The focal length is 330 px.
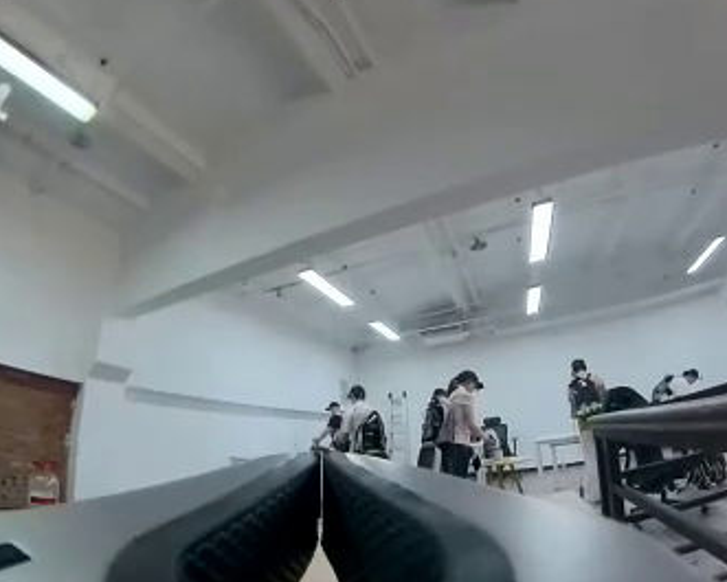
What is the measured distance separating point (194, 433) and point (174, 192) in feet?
9.005

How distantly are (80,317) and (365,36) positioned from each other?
3461 mm

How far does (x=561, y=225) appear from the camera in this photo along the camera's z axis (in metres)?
4.334

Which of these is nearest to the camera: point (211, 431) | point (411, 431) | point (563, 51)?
point (563, 51)

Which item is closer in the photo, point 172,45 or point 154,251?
point 172,45

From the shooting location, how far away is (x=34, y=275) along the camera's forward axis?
83.37 inches

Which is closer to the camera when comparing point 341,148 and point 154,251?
point 341,148

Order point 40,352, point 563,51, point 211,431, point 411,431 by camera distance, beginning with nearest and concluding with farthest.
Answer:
point 563,51 → point 40,352 → point 211,431 → point 411,431

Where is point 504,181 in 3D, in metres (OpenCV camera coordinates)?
(0.748, -0.573, 1.665)

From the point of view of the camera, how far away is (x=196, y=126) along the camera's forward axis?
2.497m

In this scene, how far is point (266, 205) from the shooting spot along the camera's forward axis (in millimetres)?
2231

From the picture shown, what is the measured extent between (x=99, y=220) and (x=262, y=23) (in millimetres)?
2592

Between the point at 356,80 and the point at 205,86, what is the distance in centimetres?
120.3

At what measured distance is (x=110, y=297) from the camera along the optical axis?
9.215ft

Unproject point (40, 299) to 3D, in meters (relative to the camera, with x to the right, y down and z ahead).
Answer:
(-2.846, 0.082, 2.141)

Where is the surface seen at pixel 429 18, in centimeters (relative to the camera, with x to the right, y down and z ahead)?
(54.8, -202.8, 207.9)

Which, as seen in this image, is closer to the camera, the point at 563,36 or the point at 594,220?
the point at 563,36

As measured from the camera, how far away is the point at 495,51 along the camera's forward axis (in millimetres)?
1835

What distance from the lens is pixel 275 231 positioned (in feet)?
6.968

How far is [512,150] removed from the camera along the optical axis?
1.624 m

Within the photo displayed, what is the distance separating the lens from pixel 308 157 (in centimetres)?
221.1

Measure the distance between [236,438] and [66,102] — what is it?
4.115 metres

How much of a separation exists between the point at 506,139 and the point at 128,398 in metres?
3.824
